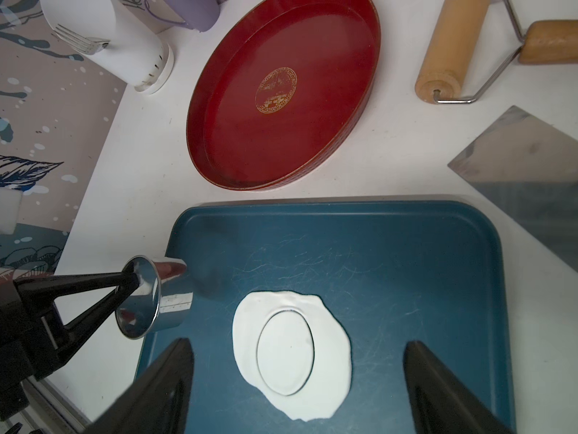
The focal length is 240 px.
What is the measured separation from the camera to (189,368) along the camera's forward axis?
0.096m

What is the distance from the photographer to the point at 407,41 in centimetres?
26.6

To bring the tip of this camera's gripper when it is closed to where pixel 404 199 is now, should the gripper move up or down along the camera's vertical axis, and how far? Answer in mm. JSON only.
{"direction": "up", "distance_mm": 65}

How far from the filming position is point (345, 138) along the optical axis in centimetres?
27.0

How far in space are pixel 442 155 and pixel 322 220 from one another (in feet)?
0.420

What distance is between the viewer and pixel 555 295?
15.5cm

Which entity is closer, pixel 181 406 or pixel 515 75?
pixel 181 406

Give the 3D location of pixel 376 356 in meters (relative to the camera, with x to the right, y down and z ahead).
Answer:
(0.074, 0.108, 0.198)

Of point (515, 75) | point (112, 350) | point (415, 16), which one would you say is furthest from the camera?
point (112, 350)

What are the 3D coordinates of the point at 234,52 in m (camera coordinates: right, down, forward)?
(-0.091, -0.260, 0.418)

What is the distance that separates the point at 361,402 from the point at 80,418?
1.422 ft

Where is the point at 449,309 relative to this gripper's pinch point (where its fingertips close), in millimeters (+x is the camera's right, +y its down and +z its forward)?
(117, 18, 86)

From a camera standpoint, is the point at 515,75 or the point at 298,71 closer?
the point at 515,75

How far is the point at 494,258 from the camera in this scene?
0.172m

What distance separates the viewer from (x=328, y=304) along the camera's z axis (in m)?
0.230

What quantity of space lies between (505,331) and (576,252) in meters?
0.074

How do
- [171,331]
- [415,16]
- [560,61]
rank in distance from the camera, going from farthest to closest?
[171,331], [415,16], [560,61]

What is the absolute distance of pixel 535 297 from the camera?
16.0 centimetres

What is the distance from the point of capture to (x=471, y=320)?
172 mm

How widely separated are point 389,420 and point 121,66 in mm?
643

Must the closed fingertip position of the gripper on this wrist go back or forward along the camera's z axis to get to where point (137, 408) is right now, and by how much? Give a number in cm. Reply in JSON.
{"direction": "back", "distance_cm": 3.0}

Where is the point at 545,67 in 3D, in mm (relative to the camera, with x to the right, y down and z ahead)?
(222, -121, 190)

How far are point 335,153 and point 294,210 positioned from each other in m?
0.077

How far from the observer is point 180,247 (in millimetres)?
360

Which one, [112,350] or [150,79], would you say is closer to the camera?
[112,350]

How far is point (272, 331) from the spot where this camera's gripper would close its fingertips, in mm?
166

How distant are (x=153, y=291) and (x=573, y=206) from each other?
1.222 ft
